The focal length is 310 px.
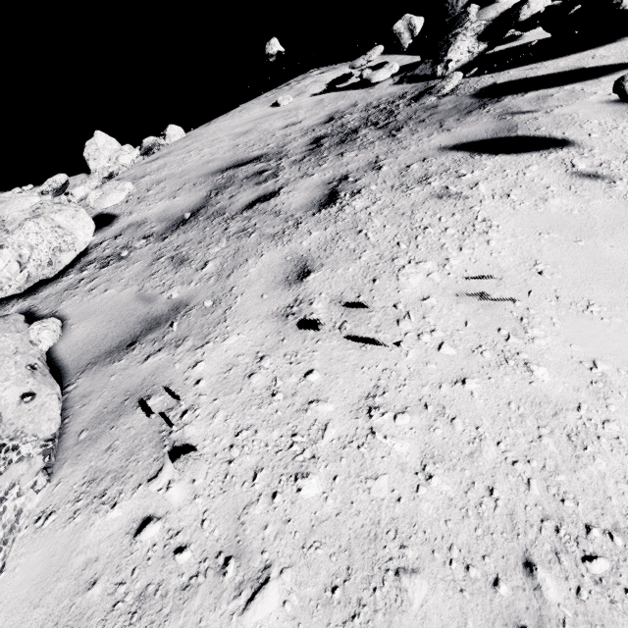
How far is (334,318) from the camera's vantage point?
2021 millimetres

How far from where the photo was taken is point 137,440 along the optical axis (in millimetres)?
1587

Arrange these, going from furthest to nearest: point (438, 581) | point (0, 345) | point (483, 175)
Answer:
point (483, 175) > point (0, 345) > point (438, 581)

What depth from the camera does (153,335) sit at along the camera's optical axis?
2.34m

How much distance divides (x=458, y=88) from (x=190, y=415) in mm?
6970

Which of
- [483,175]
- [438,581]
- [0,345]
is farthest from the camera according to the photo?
[483,175]

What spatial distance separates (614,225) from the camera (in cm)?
221

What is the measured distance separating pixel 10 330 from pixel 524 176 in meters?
4.15

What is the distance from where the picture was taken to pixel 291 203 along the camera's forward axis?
3.61 metres

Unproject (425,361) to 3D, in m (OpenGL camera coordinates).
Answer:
(0.60, -0.26, -1.69)

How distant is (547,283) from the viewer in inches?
77.4

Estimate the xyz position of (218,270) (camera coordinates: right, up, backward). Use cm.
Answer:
(-87, 40, -285)

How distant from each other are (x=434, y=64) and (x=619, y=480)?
831 centimetres

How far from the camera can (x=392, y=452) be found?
1.34 meters

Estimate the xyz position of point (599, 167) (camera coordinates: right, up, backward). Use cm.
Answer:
(243, 125, -268)

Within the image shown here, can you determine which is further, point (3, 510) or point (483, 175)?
point (483, 175)

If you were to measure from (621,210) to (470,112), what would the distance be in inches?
125

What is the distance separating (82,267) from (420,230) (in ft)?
13.2

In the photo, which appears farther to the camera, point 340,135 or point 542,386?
point 340,135

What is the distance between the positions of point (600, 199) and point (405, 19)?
24.5 feet

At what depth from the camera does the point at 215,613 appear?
1026mm

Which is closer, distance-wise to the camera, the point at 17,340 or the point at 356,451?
the point at 356,451

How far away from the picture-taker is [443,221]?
98.6 inches
